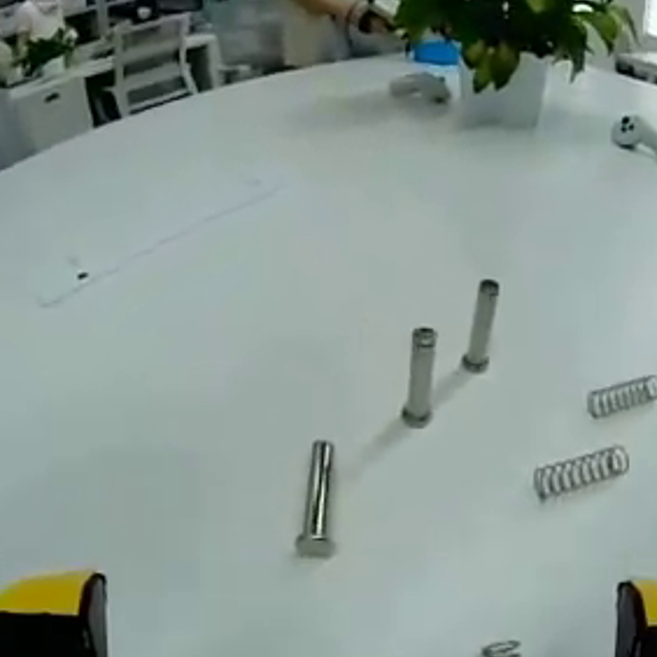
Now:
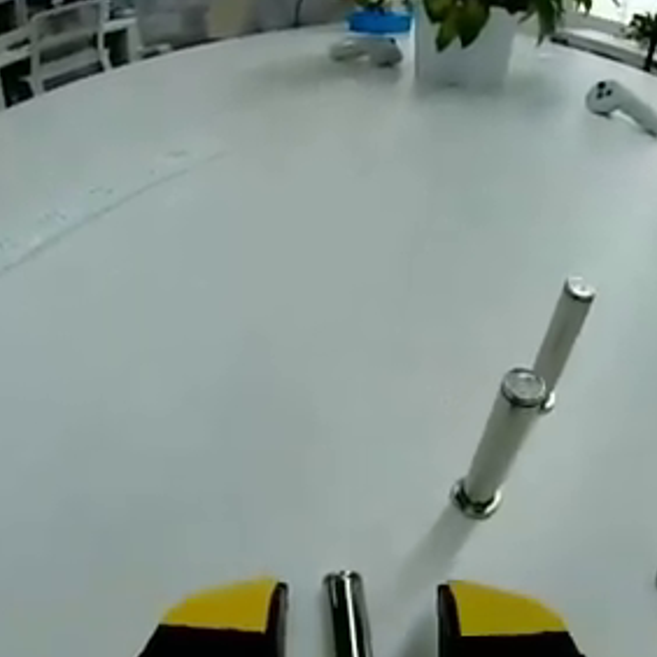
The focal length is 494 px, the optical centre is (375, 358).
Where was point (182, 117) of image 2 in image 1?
[258, 148]
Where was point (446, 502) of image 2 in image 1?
[397, 415]
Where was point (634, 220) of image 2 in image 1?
[613, 242]
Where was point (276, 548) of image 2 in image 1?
[289, 431]
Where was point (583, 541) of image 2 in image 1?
[485, 450]
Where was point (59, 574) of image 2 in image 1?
[155, 441]
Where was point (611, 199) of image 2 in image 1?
[598, 224]
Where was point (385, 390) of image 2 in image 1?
[374, 351]
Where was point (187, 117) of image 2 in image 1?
[262, 149]
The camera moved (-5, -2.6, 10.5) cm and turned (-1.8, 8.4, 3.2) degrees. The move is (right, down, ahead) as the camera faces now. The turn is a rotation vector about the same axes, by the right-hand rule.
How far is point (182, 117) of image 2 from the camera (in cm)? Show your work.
Match in image 1: (258, 148)
Lens distortion: too large to triangulate
Estimated depth ≈ 46.5 cm
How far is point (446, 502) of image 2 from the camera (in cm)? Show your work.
Match in image 1: (397, 415)
Lens distortion: small
Without the rotation = (397, 415) rotated by (1.8, -8.4, -3.2) degrees = (327, 400)
Disparity in x = 327 - 446 = -119 px
Pixels from centre = 327 - 375 = -48 px
Depth = (focal length * move right - pixels from centre * move ahead) / disparity = (494 * (-5) - (-48) * 10.5) / (-119) = (-2470 - (-504)) / (-119) = -1966 / (-119) = 16.5 cm
